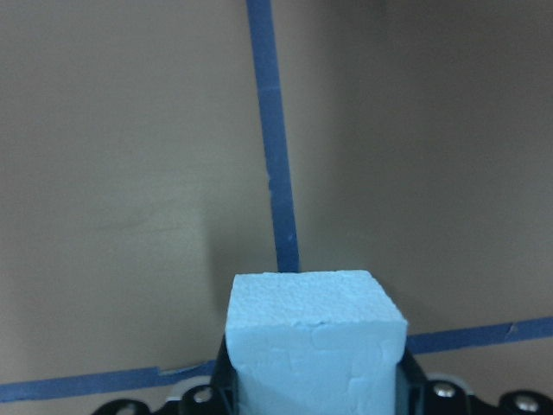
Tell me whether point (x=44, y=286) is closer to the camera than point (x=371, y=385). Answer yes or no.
no
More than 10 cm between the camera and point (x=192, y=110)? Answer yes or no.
yes
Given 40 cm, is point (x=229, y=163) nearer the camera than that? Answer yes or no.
yes
